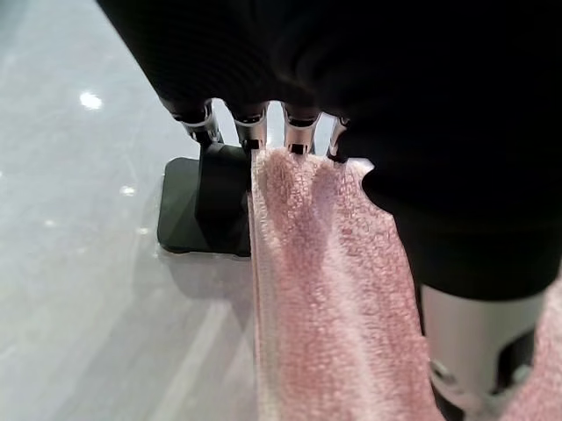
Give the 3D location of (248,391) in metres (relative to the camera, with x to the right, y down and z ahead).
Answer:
(-0.024, 0.105, 0.176)

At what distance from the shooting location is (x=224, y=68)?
3.26 inches

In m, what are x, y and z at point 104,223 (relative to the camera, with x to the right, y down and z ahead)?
(-0.131, -0.002, 0.201)

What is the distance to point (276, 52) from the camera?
6.3 cm

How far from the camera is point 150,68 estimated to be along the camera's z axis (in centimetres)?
8.7

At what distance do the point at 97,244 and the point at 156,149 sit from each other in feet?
0.30

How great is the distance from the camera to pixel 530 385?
0.15 m

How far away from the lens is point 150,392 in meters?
0.17

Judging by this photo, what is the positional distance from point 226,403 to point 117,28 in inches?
7.45

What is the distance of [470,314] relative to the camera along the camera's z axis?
62 mm

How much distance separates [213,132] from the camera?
6.11 inches

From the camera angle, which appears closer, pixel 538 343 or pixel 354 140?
pixel 354 140

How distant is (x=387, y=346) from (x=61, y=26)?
0.40m

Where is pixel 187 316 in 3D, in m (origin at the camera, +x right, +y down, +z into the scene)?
(-0.067, 0.061, 0.187)

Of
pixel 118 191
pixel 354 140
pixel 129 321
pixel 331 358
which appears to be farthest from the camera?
pixel 118 191

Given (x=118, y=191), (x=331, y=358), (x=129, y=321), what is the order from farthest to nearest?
(x=118, y=191), (x=129, y=321), (x=331, y=358)

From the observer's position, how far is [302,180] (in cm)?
18.0

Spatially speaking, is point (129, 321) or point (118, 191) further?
point (118, 191)

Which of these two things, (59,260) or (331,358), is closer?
(331,358)

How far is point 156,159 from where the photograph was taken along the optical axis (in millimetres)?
233

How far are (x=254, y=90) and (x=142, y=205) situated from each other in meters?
0.16

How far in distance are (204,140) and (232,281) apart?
100 mm

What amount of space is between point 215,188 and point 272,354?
10.7cm
